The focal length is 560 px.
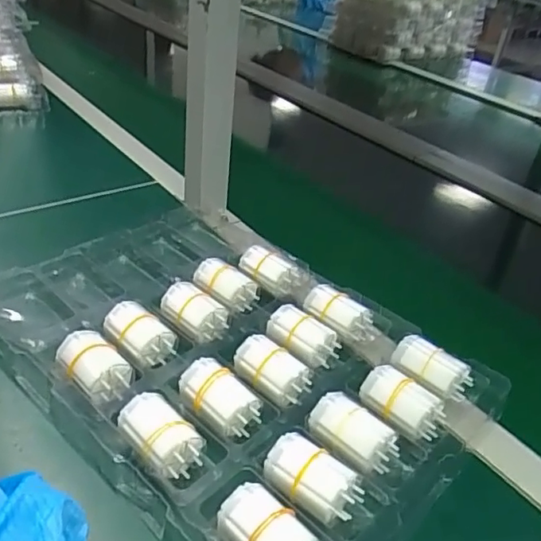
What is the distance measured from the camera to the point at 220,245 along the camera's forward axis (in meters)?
0.640

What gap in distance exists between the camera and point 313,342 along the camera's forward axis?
1.594 ft

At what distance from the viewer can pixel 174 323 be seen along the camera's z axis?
499 millimetres

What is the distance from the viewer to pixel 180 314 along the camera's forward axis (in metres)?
0.501

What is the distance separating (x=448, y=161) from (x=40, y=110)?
2.322ft

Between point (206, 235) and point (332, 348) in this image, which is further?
point (206, 235)

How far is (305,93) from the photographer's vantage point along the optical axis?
1204mm

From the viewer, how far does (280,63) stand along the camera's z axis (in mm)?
2334

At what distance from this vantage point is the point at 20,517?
11.08 inches

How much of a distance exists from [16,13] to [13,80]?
148mm

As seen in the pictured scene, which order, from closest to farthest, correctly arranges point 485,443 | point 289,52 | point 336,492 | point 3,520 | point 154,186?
1. point 3,520
2. point 336,492
3. point 485,443
4. point 154,186
5. point 289,52

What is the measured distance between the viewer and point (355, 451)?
39.8cm

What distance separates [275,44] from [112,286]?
1.854m

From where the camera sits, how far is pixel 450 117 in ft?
6.044

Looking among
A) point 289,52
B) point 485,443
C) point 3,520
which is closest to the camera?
point 3,520

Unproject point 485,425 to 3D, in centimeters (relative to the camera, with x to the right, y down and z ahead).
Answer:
(17.9, 12.9, 46.2)

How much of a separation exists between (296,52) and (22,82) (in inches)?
56.68

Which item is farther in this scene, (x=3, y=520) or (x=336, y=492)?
(x=336, y=492)

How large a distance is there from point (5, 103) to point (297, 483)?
0.861 meters

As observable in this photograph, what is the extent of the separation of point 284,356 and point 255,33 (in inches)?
79.58

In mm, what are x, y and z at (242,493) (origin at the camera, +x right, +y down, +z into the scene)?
(-18, 142, 354)

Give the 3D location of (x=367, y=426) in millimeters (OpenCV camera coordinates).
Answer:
(71, 114, 408)

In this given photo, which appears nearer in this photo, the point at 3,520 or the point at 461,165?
the point at 3,520
